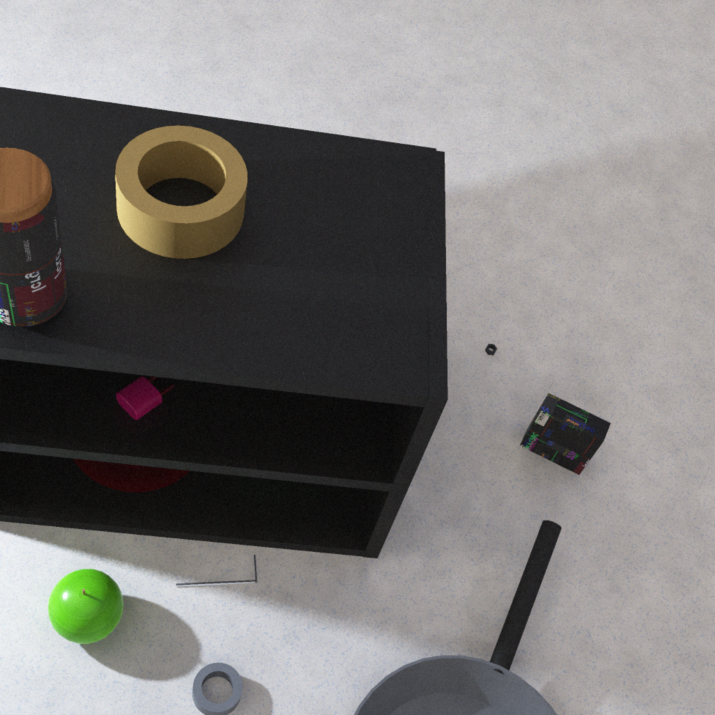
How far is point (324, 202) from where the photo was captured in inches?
39.49

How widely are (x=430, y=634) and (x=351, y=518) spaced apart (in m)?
0.15

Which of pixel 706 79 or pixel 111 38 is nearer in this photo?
pixel 111 38

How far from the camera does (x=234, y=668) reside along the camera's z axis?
109.7 centimetres

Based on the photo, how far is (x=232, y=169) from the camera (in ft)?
3.10

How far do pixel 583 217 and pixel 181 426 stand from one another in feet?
2.43

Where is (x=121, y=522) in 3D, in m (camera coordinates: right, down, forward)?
(-0.252, 0.176, 1.146)

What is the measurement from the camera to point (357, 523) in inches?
46.81

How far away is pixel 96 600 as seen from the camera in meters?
1.05

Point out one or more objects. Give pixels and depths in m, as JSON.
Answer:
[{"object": "box", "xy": [565, 434], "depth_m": 1.239}]

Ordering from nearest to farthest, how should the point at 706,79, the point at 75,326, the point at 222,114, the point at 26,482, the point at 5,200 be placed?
the point at 5,200
the point at 75,326
the point at 26,482
the point at 222,114
the point at 706,79

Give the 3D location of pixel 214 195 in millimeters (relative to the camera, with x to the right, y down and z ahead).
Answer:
(-132, -149, 986)

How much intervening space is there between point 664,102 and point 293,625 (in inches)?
40.91

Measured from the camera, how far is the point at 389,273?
0.97 m

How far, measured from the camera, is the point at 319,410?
3.508 feet

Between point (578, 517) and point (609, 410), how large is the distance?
6.38 inches

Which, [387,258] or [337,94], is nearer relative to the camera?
[387,258]

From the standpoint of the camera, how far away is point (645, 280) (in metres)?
1.48
